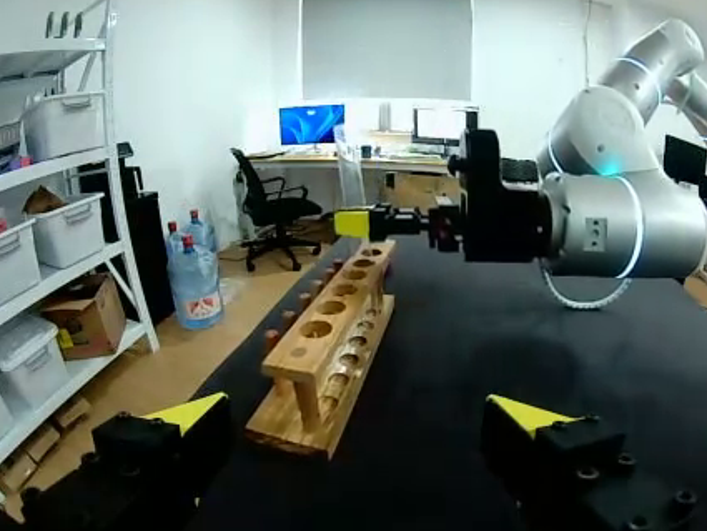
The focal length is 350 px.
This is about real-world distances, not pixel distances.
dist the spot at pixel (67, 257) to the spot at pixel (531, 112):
303.2 centimeters
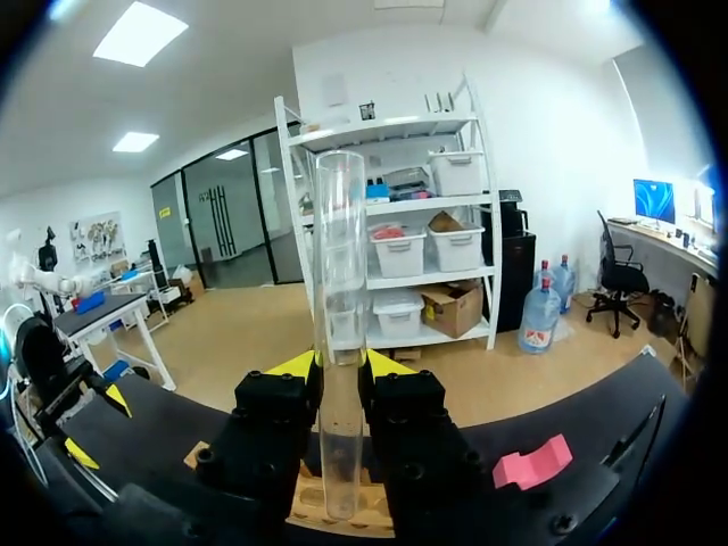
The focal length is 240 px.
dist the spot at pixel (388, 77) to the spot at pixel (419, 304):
166.2 centimeters
